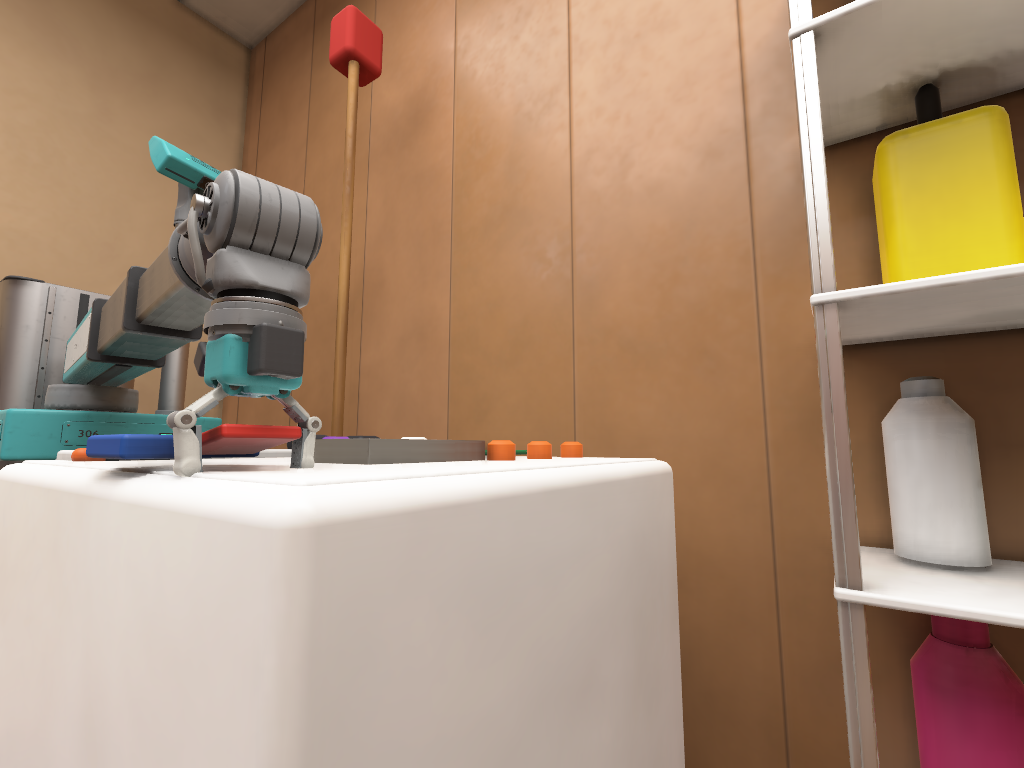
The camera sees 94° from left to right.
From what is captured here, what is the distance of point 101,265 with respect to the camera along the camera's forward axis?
1.709 metres

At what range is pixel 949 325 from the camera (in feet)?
2.201

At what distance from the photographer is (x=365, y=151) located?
1631mm

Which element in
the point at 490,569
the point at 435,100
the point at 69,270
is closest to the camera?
the point at 490,569

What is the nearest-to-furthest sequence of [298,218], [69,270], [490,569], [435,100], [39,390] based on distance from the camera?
[490,569] → [298,218] → [39,390] → [435,100] → [69,270]

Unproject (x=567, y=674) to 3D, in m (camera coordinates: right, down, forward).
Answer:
(0.048, 0.251, 0.413)

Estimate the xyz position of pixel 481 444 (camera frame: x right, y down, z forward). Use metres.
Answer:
(-0.038, 0.076, 0.601)

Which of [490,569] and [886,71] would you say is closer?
[490,569]

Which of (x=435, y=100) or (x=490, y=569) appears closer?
(x=490, y=569)

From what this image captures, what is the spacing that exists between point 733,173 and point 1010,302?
0.511 meters

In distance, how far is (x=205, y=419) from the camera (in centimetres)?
106.0

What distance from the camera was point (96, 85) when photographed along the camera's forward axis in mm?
1735

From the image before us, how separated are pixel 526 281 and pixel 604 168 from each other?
31.2cm

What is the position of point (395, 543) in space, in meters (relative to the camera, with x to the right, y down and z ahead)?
(-0.065, 0.089, 0.267)

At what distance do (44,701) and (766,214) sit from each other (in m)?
1.137

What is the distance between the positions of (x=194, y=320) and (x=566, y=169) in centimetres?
90.2

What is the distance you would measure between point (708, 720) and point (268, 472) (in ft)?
3.023

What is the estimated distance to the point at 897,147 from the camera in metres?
0.667

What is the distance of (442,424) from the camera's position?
4.253ft

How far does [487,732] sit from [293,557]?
0.201 metres

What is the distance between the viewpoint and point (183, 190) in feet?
3.972

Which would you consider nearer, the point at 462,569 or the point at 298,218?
the point at 462,569

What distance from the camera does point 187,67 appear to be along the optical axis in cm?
199.3
